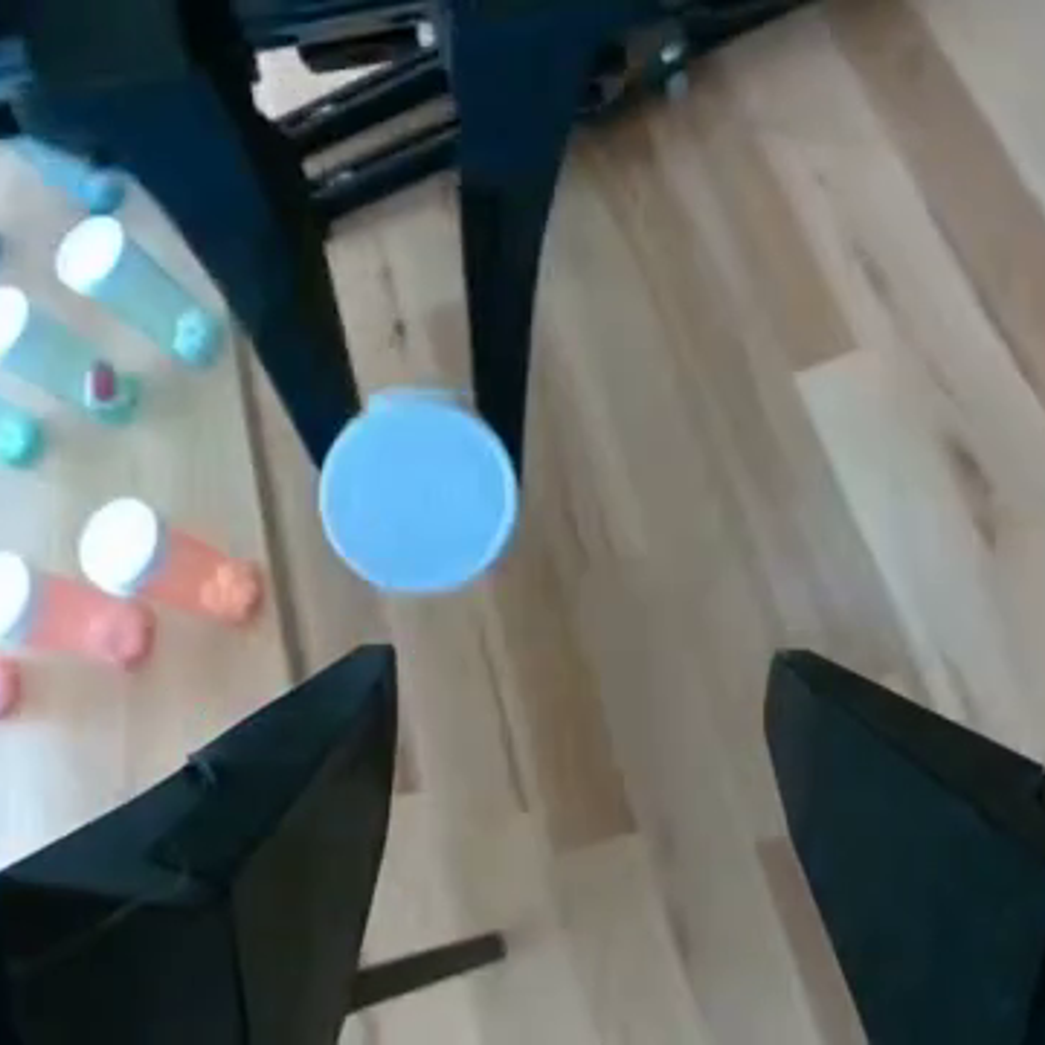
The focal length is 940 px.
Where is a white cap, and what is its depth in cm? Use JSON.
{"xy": [422, 494], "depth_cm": 13.1}
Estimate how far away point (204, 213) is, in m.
0.145
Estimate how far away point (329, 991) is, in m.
0.080
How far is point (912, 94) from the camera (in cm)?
46.6
